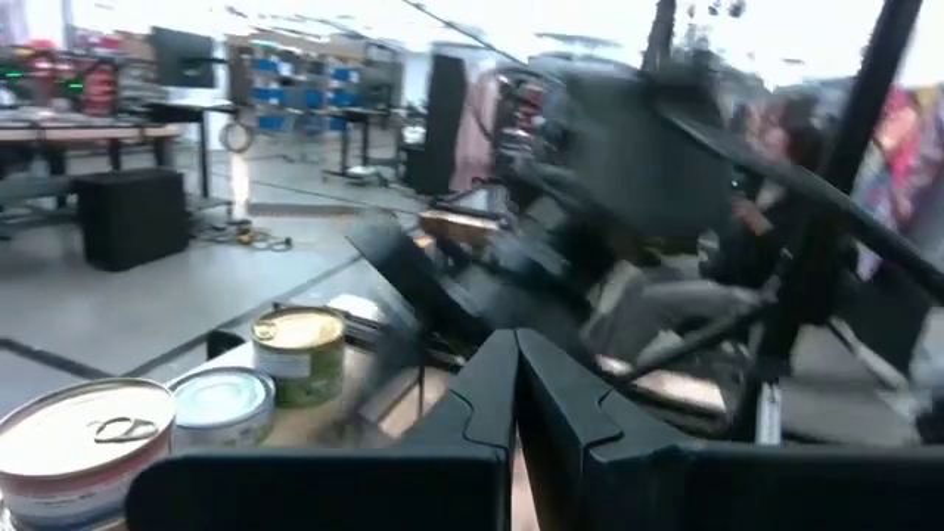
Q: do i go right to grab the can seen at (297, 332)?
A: no
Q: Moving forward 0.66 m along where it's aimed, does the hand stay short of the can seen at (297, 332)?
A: no
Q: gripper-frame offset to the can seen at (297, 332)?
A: left by 0.176 m, down by 0.151 m, forward by 0.299 m
